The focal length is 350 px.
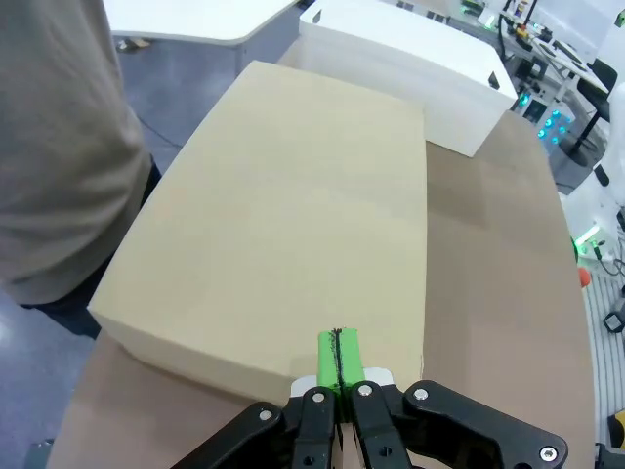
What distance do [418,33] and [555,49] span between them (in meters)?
2.47

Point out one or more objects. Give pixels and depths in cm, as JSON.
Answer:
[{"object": "box", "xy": [284, 214], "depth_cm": 26.6}]

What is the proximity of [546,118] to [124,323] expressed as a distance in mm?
2919

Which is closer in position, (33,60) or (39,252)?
(33,60)

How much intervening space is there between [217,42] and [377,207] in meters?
0.62

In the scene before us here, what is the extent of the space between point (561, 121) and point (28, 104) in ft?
10.09

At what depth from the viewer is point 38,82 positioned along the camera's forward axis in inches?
9.71

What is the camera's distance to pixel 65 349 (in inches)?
40.99

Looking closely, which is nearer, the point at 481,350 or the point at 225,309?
the point at 225,309

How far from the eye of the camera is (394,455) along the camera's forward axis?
74 mm

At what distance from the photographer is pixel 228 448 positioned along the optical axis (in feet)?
0.27

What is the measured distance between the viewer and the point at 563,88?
2.09 meters

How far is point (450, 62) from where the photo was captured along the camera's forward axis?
658 millimetres

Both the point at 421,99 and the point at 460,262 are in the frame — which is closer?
the point at 460,262

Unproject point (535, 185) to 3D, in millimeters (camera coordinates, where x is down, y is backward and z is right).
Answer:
(-104, -573, 414)

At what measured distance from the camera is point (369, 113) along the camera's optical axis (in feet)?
1.20

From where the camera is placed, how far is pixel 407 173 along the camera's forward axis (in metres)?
0.32

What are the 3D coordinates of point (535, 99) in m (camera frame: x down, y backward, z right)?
(-1.043, -2.119, 1.627)
